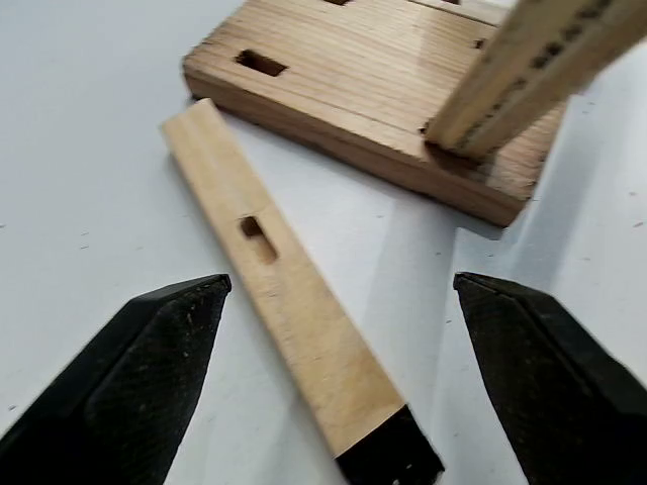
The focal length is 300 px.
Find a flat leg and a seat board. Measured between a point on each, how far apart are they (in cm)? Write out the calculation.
Flat leg: pixel (293, 312), depth ~ 13.6 cm
Seat board: pixel (354, 82), depth ~ 18.6 cm
Offset across the image ~ 13.5 cm
Depth offset = 18.6 - 13.6 = 5.0 cm
Total distance = sqrt(offset across the image**2 + depth offset**2) = sqrt(13.5**2 + 5.0**2) = 14.4 cm
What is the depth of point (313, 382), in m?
0.124
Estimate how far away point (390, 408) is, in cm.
11.7
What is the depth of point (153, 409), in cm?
6.0
